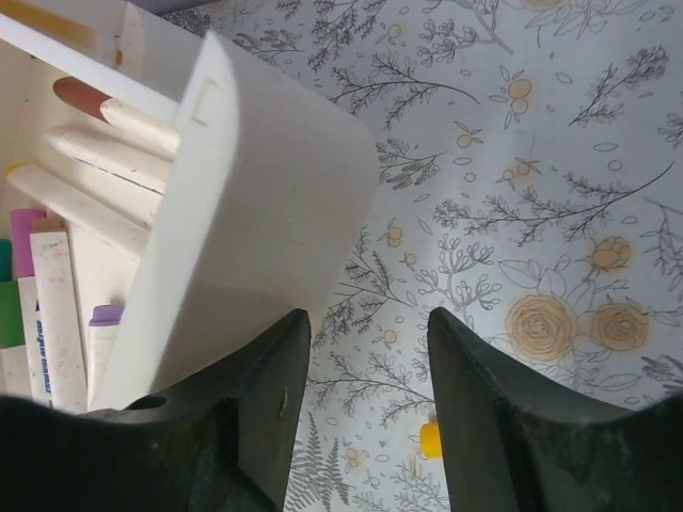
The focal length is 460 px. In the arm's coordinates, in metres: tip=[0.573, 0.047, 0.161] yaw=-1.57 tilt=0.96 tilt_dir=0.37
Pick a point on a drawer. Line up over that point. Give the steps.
Drawer: pixel (255, 219)
Spot straight below the gripper: (483, 289)
Offset right in the image ≈ -0.005 m
Offset up in the image ≈ 0.029 m
Image right, in the arm's axes = (cos(yaw), sin(yaw)) = (cos(-1.57), sin(-1.57)) = (0.001, -1.000)
Image up, in the arm's axes = (-sin(yaw), cos(yaw)) = (1.000, 0.001)
Move = offset right · image right + offset up · image up = -0.005 · (0.001, -1.000) + 0.029 · (1.000, 0.001) = (0.029, 0.005) m
Target = tip + move = (0.573, 0.047) + (0.029, 0.005) = (0.602, 0.052) m
Distance to move = √(0.029² + 0.005²) = 0.029 m
Lined up before the move (within 0.02 m)? 0.029 ≥ 0.02, so no
